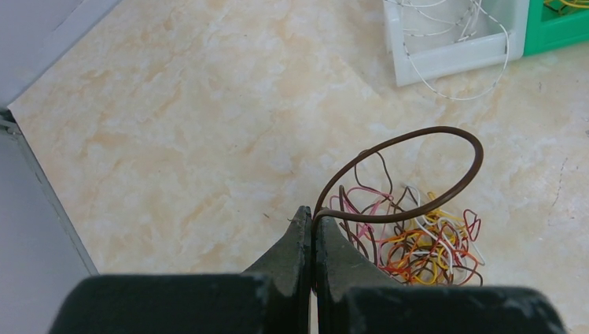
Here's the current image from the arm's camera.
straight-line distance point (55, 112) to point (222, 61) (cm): 25.8
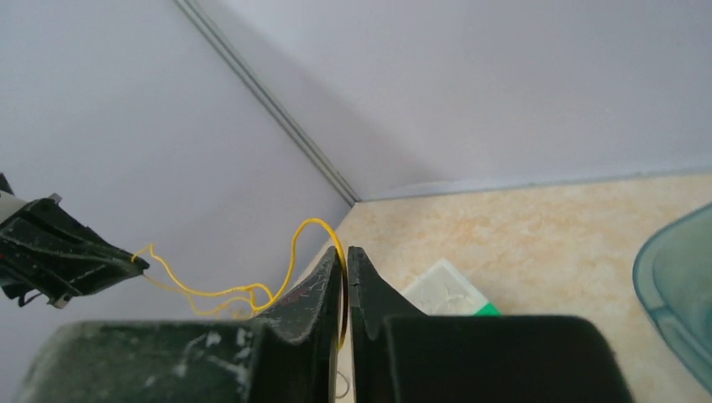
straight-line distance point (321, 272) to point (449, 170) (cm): 71.9
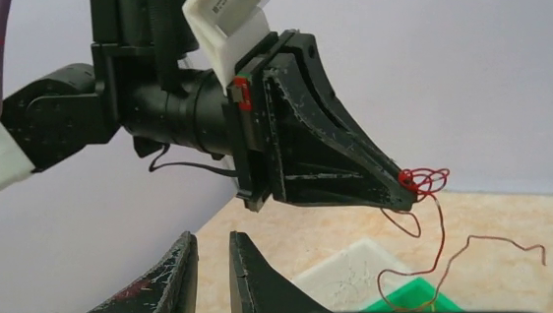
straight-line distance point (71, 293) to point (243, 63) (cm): 79.7
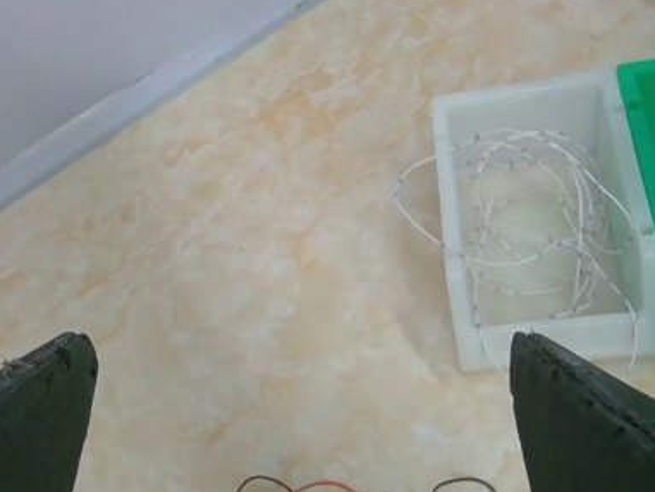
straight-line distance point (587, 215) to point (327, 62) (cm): 26.9
